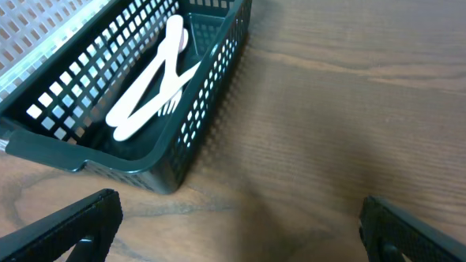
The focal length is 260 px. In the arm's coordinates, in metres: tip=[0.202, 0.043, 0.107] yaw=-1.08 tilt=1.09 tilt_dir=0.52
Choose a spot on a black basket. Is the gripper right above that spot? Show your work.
Black basket: at (48, 117)
Spot straight below the gripper: below the picture
Offset right in the picture ≈ -0.162 m
Offset up in the picture ≈ 0.097 m
Picture right, in the arm's axes = (cos(yaw), sin(yaw)) = (cos(-1.08), sin(-1.08)) = (0.471, -0.882)
Picture up, in the arm's axes = (-sin(yaw), cos(yaw)) = (0.882, 0.471)
Move = offset right * picture right + offset up * picture up = -0.162 * (0.471, -0.882) + 0.097 * (0.882, 0.471) = (0.009, 0.189) m
Goal = tip + move = (0.202, 0.043) + (0.009, 0.189) = (0.211, 0.232) m
Length of the move = sqrt(0.009^2 + 0.189^2) = 0.189 m
Lined up (within 0.02 m)? 0.189 >= 0.02, so no
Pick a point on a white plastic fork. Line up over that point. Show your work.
White plastic fork: at (174, 21)
Spot straight below the gripper: below the picture
Offset right in the picture ≈ -0.093 m
Offset up in the picture ≈ 0.278 m
Picture right, in the arm's axes = (cos(yaw), sin(yaw)) = (cos(-1.08), sin(-1.08)) = (0.471, -0.882)
Picture up, in the arm's axes = (-sin(yaw), cos(yaw)) = (0.882, 0.471)
Move = offset right * picture right + offset up * picture up = -0.093 * (0.471, -0.882) + 0.278 * (0.882, 0.471) = (0.201, 0.213) m
Goal = tip + move = (0.202, 0.043) + (0.201, 0.213) = (0.403, 0.256) m
Length of the move = sqrt(0.201^2 + 0.213^2) = 0.293 m
Lined up to begin with (within 0.02 m)? 0.293 >= 0.02, so no
